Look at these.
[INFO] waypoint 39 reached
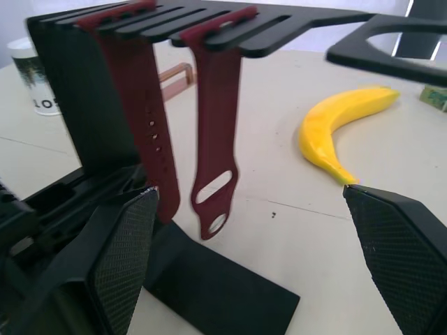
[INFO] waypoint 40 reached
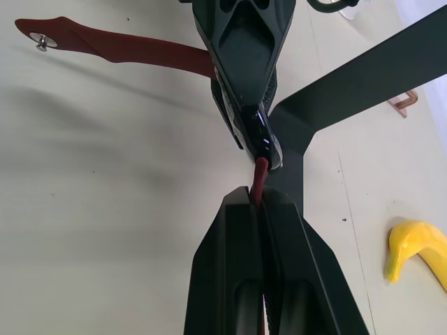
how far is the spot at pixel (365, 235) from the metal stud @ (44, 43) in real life roughly 12 inches
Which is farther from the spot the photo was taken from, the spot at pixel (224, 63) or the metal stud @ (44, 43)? The metal stud @ (44, 43), it's more distant.
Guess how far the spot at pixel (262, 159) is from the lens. Close to 3 inches.
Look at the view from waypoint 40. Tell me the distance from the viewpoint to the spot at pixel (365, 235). 11 inches.
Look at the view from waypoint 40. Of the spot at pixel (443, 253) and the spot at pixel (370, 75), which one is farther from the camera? Probably the spot at pixel (443, 253).
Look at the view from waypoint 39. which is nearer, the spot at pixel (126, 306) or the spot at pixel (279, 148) The spot at pixel (126, 306) is closer to the camera.
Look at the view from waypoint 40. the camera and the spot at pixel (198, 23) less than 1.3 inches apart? no
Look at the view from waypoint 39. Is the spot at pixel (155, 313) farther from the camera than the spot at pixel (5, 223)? yes
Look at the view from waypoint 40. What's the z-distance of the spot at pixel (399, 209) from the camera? 13 inches.
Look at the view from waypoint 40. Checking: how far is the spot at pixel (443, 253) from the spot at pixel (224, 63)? About 14 inches, straight-line.
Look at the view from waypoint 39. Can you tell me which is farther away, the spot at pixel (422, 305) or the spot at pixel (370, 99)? I'd go with the spot at pixel (370, 99).
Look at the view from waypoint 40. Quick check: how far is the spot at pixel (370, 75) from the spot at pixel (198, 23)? Around 5 inches, point to point.
